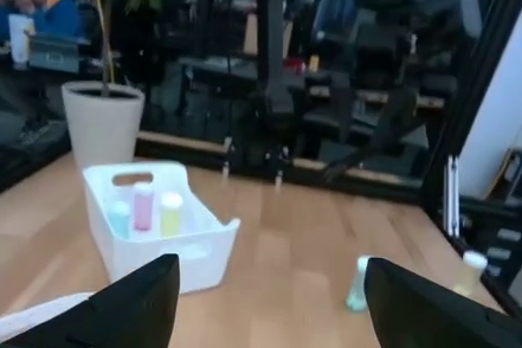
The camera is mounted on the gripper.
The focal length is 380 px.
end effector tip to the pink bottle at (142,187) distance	0.42 m
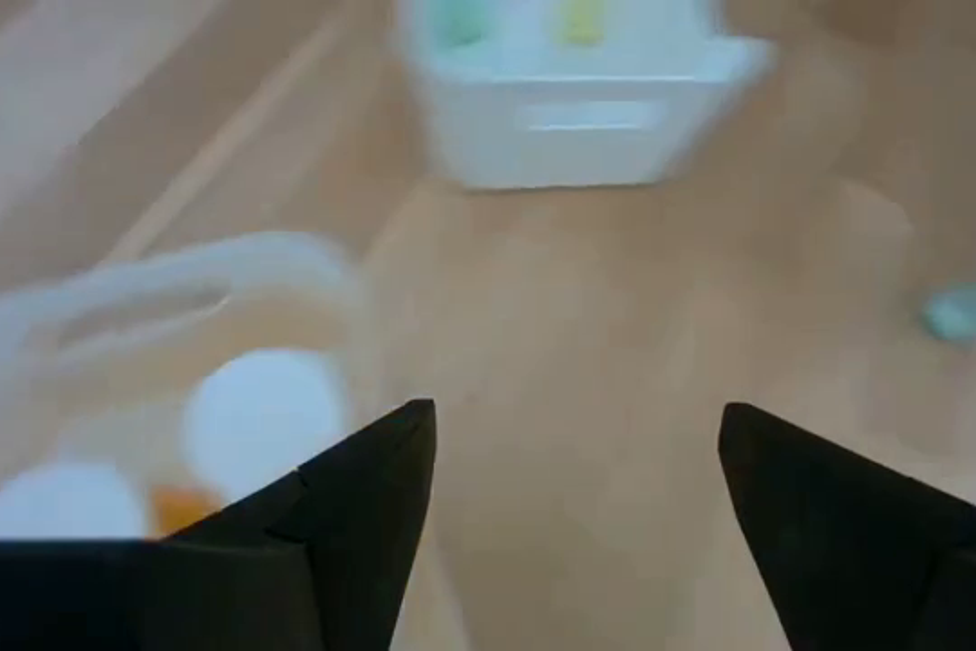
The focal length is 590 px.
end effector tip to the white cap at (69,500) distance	0.14 m
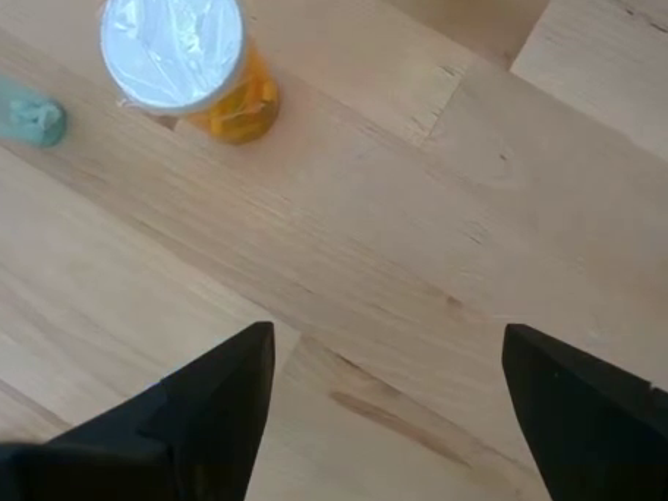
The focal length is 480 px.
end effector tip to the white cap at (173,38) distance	0.11 m
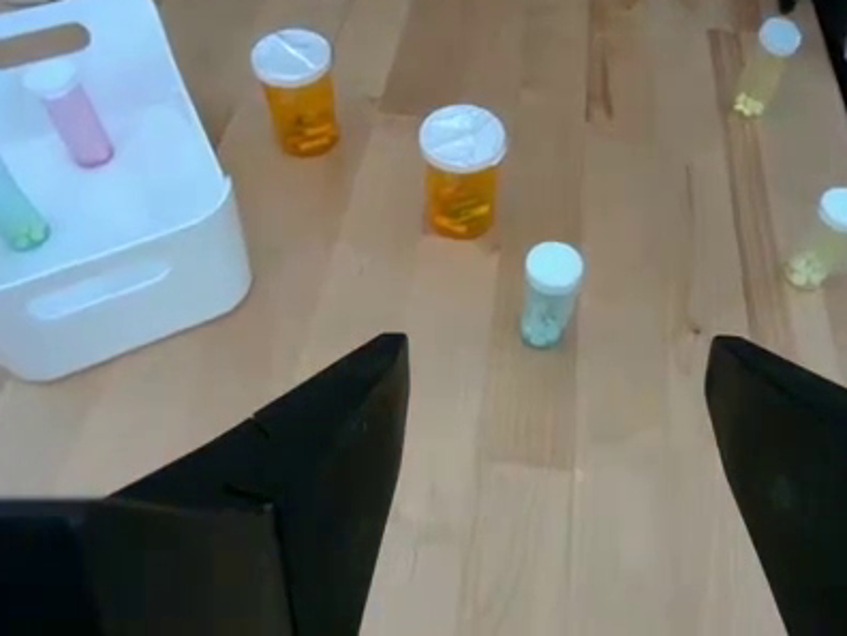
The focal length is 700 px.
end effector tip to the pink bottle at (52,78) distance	0.39 m
